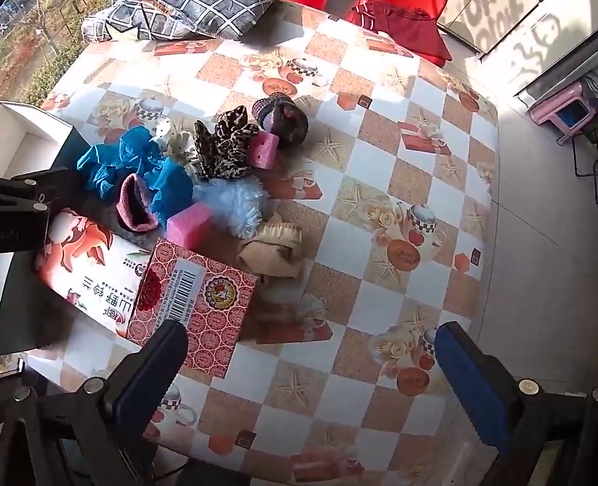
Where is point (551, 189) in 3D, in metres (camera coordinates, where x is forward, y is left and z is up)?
(1.268, -1.489, 0.311)

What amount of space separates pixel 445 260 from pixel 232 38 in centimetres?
46.4

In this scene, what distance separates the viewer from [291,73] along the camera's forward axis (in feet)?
1.349

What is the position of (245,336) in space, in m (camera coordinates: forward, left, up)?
(0.335, 0.064, -0.111)

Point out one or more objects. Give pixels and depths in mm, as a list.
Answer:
- tissue boxes (191, 308): 188 mm

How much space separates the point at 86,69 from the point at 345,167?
19.01 inches

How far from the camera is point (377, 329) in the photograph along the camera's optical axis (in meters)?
0.364

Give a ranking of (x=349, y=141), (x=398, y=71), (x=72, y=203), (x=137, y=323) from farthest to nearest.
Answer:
(x=398, y=71) > (x=349, y=141) > (x=72, y=203) > (x=137, y=323)

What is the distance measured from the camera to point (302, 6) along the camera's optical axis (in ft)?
1.430

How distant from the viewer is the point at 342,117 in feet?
1.348

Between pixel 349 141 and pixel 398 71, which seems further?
pixel 398 71

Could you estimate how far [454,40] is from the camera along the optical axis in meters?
1.320

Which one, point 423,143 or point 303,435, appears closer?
point 303,435

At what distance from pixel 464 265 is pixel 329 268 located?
0.708 feet

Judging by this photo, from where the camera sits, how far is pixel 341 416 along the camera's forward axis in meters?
0.332

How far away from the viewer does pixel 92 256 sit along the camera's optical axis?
25.6cm

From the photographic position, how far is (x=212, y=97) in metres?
0.382

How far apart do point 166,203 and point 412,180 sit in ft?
1.096
